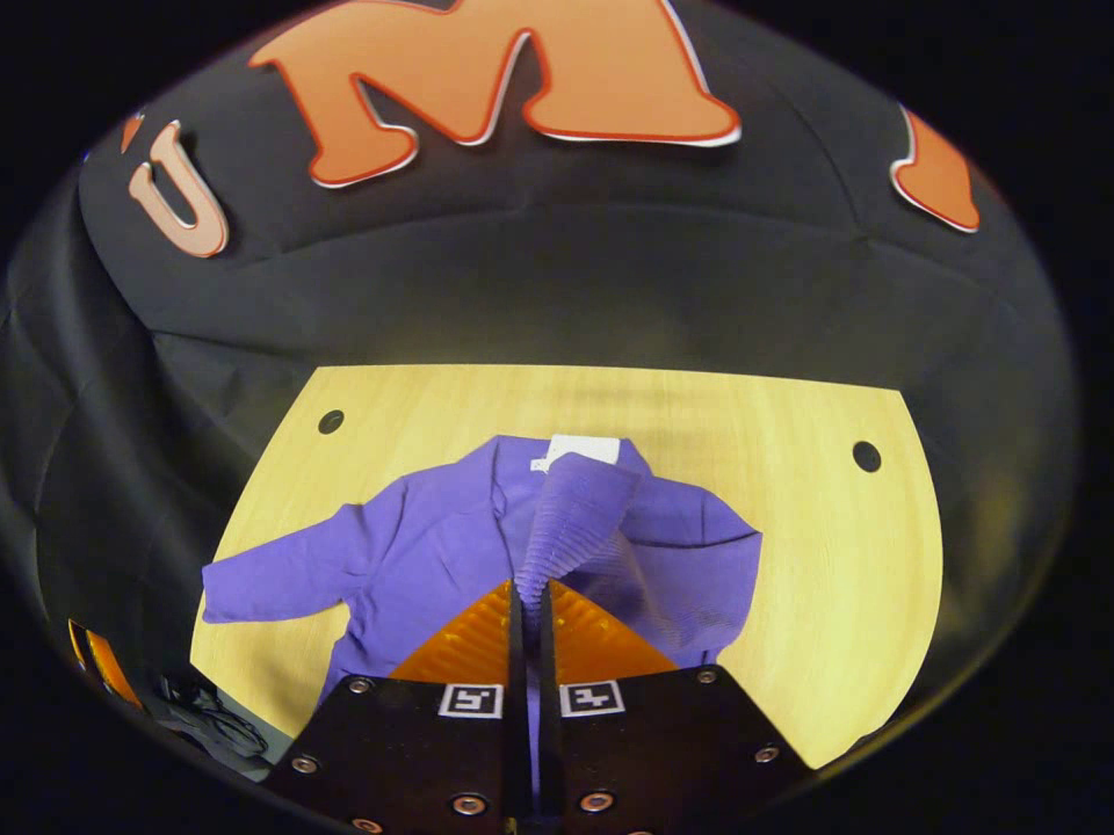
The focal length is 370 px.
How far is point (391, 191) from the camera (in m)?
0.277
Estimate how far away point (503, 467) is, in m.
0.473
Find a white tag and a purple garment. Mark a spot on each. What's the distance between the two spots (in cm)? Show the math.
White tag: at (605, 450), depth ≈ 45.2 cm
Purple garment: at (476, 523), depth ≈ 42.4 cm
Gap across the image ≈ 18.3 cm
Depth gap = 45.2 − 42.4 = 2.8 cm
Total distance = √(gap across the image² + depth gap²) = √(18.3² + 2.8²) = 18.5 cm
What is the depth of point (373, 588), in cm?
39.3
